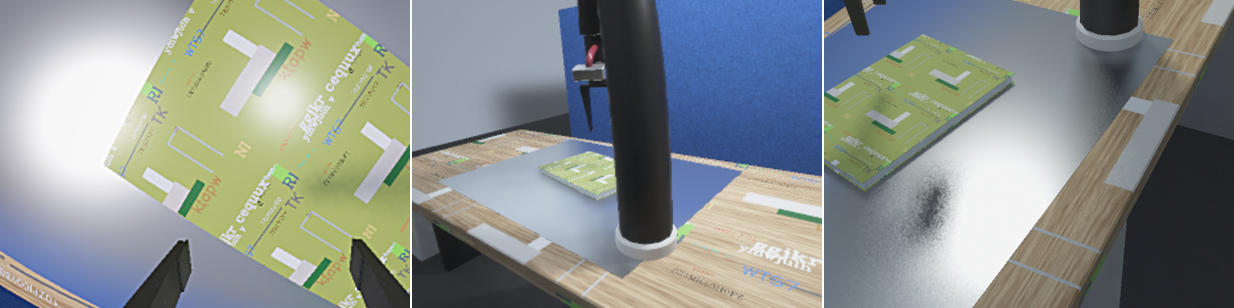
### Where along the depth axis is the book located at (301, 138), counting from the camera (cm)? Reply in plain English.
Seen from the camera, the book located at (301, 138) lies at a depth of 20.4 centimeters.

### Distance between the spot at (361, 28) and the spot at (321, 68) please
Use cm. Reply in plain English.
From the spot at (361, 28) to the spot at (321, 68) it is 4.2 centimeters.

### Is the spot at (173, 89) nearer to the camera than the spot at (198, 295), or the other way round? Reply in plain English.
Of the two, the spot at (198, 295) and the spot at (173, 89), the one nearest the camera is the spot at (173, 89).

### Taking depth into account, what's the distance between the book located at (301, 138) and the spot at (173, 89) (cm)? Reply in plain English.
Taking depth into account, the book located at (301, 138) and the spot at (173, 89) are 8.4 centimeters apart.

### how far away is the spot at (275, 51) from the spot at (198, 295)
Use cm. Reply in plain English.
The spot at (198, 295) and the spot at (275, 51) are 18.6 centimeters apart.

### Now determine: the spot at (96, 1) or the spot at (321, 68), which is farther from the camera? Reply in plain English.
Measured from the camera, the farther of the spot at (96, 1) and the spot at (321, 68) is the spot at (96, 1).

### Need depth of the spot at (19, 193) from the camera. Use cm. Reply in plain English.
The camera's distance to the spot at (19, 193) comes out to 26.6 centimeters.

